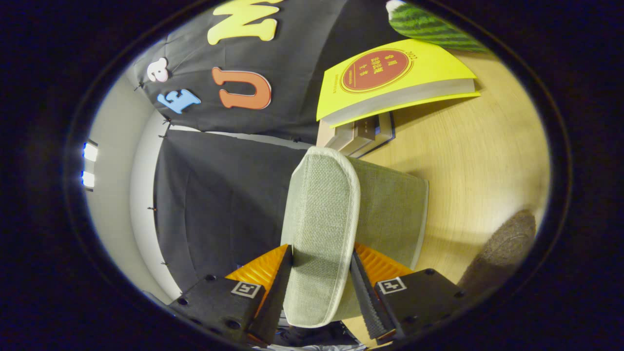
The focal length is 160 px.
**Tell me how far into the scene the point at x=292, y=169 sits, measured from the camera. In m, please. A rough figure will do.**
1.07

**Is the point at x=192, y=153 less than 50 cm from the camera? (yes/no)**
no

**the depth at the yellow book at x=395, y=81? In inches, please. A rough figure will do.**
6

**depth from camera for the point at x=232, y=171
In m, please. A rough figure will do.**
1.06

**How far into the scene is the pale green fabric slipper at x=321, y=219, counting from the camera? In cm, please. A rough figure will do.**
11

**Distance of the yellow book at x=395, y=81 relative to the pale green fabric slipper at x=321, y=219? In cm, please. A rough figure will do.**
20

